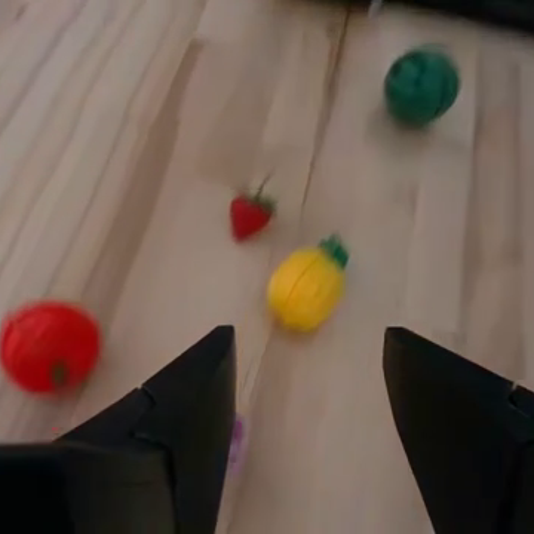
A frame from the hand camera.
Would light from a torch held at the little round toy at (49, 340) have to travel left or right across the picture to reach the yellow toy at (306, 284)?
Right.
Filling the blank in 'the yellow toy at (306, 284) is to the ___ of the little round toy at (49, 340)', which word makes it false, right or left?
Left.
